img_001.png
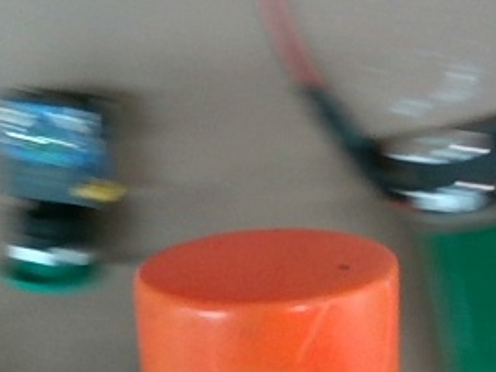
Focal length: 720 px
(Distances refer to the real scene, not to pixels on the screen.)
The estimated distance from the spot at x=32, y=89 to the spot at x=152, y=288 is 20.6 cm.
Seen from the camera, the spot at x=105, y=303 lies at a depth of 33.2 cm.
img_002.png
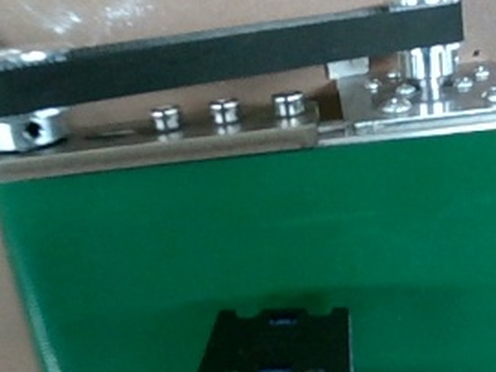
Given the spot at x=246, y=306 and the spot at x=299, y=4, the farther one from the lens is the spot at x=299, y=4.
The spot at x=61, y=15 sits 22.4 cm from the camera.
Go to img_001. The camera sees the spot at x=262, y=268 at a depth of 12.3 cm.
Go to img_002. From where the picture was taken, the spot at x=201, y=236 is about 17.1 cm away.
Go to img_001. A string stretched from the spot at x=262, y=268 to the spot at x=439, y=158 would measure 12.1 cm.
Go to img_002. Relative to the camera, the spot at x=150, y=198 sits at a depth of 16.8 cm.
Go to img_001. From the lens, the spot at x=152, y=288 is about 11.7 cm away.
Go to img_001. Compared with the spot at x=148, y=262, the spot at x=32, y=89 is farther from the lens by 17.3 cm.
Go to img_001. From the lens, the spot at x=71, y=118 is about 28.0 cm away.
